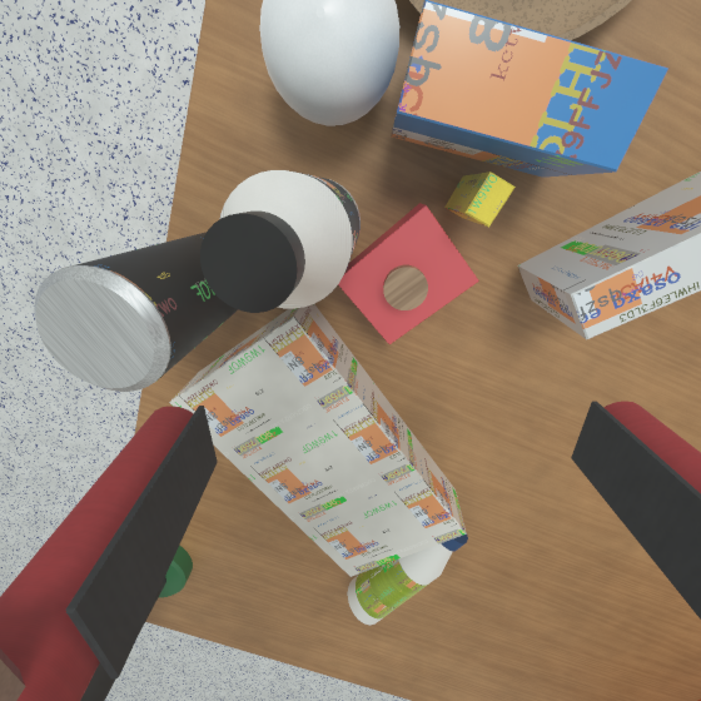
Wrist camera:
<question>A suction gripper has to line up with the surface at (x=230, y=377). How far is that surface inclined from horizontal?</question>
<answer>0°</answer>
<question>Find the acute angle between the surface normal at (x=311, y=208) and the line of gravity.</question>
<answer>63°</answer>
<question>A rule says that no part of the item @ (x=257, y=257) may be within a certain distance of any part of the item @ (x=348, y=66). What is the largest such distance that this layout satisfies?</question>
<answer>1 inch</answer>
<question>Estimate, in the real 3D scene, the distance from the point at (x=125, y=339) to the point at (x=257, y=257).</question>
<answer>3 inches</answer>
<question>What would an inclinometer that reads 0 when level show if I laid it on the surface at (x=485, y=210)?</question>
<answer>0°</answer>
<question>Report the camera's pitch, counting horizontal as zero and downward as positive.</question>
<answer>65°</answer>
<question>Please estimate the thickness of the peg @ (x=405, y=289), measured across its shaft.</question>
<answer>1 inch</answer>
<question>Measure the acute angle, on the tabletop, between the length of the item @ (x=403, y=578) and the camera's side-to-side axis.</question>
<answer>57°</answer>
